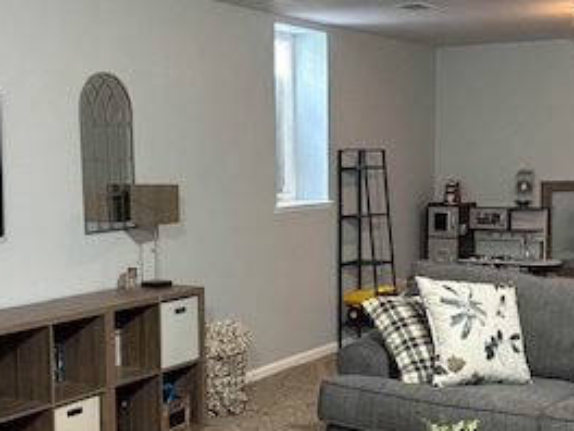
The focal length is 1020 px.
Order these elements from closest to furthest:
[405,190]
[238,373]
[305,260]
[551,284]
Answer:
[551,284] → [238,373] → [305,260] → [405,190]

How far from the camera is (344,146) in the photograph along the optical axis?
7297mm

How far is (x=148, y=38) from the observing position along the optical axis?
5398 mm

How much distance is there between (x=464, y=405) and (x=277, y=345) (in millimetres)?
2796

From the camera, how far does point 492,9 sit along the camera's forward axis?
21.1 ft

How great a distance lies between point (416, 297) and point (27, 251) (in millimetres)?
1789

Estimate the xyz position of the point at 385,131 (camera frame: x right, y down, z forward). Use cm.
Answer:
(76, -64, 794)

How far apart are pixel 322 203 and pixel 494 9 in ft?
5.61

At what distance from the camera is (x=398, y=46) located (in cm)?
810

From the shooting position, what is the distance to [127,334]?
4946 millimetres

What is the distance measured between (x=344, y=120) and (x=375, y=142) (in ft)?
1.79

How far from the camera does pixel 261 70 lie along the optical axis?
6369mm

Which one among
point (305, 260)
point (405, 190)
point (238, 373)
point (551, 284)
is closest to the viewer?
point (551, 284)

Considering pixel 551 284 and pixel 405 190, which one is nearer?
pixel 551 284

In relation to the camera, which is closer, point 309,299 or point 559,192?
point 309,299

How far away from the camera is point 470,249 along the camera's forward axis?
8.42 m

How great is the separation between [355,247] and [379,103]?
1.12 meters

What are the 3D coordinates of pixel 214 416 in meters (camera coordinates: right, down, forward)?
(-0.39, 1.07, 5.40)

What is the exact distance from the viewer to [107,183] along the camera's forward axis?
201 inches

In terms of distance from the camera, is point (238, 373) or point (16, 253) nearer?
point (16, 253)

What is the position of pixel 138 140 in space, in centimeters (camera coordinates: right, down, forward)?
(-77, -39, 533)

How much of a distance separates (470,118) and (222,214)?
3418 mm

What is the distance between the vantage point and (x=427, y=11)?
641 cm
